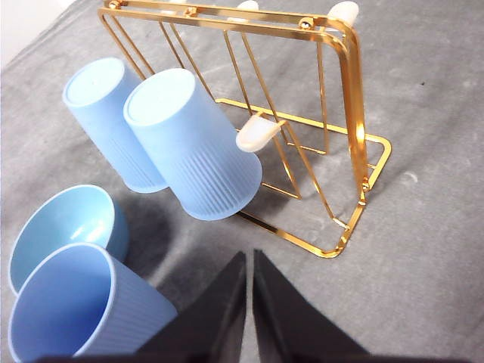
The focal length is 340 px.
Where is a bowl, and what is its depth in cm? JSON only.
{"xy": [68, 222], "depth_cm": 37.4}
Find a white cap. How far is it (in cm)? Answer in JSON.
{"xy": [259, 133], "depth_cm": 19.3}
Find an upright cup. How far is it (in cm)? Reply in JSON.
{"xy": [76, 311], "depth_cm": 27.7}
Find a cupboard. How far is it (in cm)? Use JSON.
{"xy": [356, 151], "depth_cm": 24.1}
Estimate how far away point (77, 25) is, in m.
0.726
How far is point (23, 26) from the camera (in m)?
0.768
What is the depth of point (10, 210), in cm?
46.9
